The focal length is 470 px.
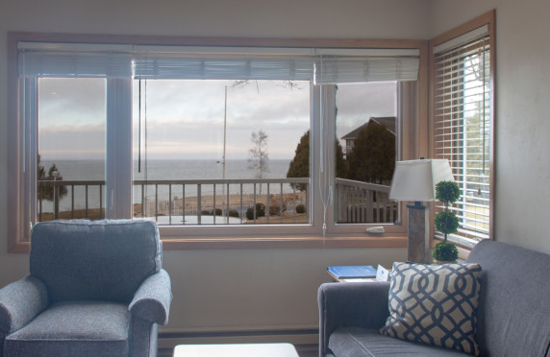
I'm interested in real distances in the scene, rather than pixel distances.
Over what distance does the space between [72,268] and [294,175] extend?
5.47 ft

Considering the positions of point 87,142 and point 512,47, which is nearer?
point 512,47

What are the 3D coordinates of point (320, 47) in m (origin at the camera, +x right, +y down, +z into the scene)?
(0.32, -0.93, 3.35)

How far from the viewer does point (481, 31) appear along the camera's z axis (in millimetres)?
2895

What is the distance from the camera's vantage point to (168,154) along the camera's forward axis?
334 cm

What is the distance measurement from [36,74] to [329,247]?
7.76ft

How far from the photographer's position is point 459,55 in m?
3.16

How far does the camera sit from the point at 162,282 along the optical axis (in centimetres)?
269

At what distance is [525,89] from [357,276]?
1.42 metres

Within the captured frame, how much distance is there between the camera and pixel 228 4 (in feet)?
10.7

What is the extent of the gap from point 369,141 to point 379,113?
0.22 m

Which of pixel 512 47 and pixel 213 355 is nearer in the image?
pixel 213 355

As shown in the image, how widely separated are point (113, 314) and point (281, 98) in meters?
1.89

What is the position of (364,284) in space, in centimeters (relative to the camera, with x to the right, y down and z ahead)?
(47, 56, 257)

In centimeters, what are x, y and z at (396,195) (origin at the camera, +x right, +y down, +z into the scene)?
(74, 10, 297)

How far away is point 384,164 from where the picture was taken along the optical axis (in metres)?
3.60

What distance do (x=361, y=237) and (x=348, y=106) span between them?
0.97 m

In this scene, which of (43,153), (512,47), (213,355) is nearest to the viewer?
(213,355)

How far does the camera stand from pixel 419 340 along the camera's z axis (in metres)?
2.28

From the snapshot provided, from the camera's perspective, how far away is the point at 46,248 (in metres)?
2.76

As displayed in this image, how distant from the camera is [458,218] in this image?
307cm

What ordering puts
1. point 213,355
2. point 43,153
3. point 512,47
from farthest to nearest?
point 43,153, point 512,47, point 213,355

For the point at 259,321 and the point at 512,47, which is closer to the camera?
the point at 512,47
